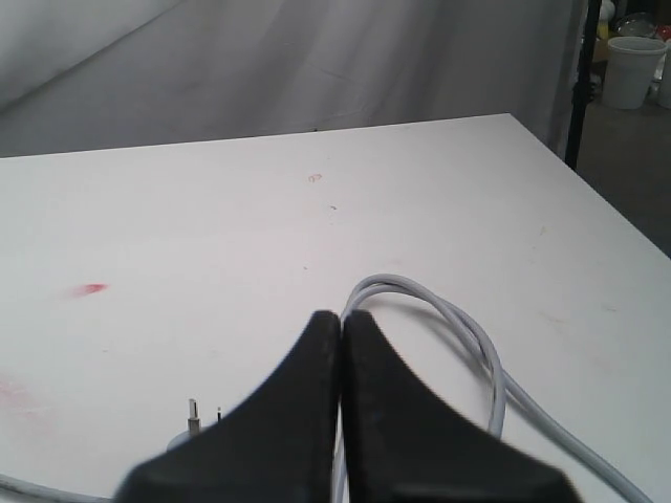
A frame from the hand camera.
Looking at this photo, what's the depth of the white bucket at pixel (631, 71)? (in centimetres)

240.1 centimetres

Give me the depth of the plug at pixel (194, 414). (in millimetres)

277 millimetres

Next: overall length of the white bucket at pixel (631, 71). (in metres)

0.348 metres

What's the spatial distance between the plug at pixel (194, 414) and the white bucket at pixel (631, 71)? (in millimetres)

2694 millimetres

